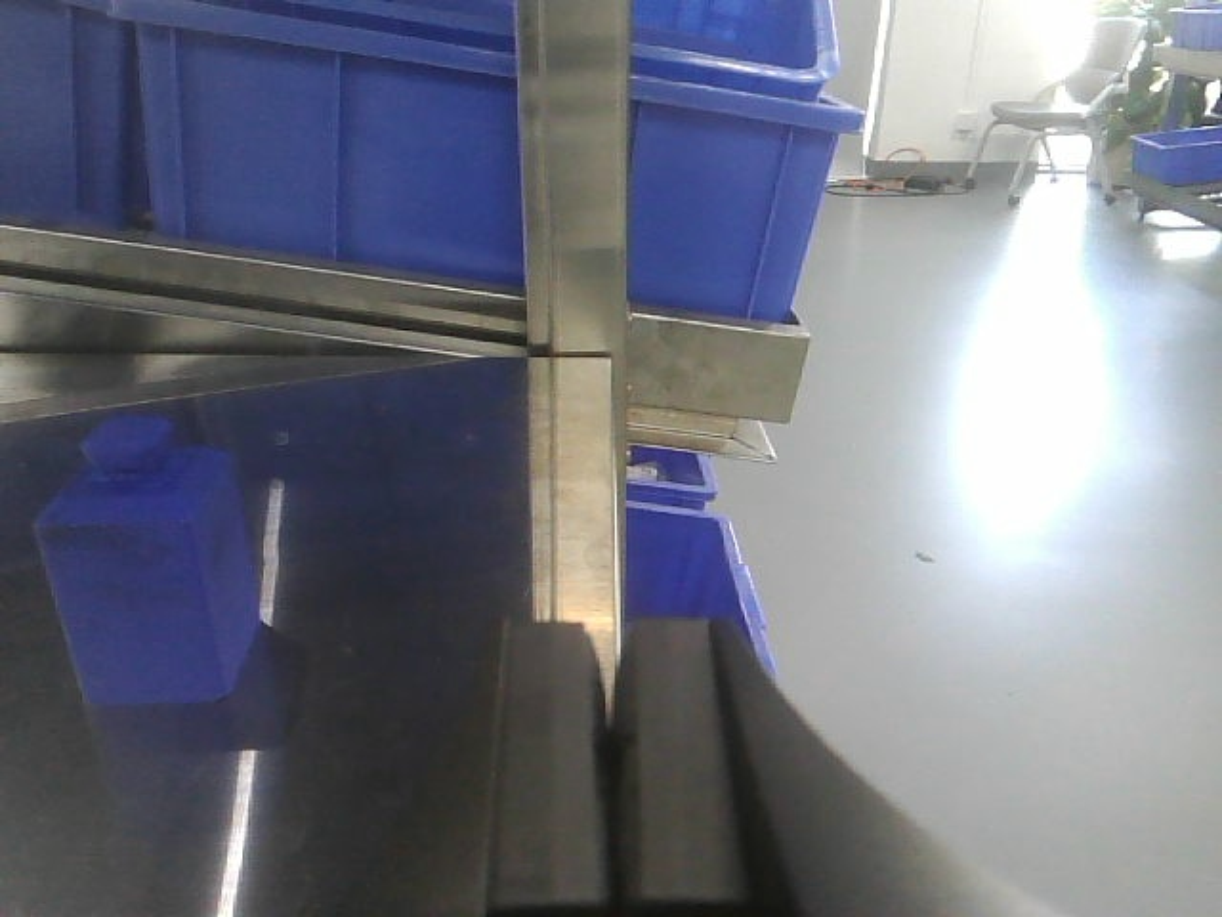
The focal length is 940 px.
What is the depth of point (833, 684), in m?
1.423
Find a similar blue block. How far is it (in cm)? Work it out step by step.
Position in the image: (142, 539)
Edges: (118, 418), (178, 702)
Size in pixels = √((178 − 118)² + (702 − 418)²) = 290 px
Actual size ≈ 9.3 cm
Depth = focal length × actual size ÷ size in pixels = 940 × 9.3 ÷ 290 = 30.1 cm
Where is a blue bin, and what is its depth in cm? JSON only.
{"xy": [308, 138], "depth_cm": 60.3}
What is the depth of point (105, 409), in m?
0.515
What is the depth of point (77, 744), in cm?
28.9
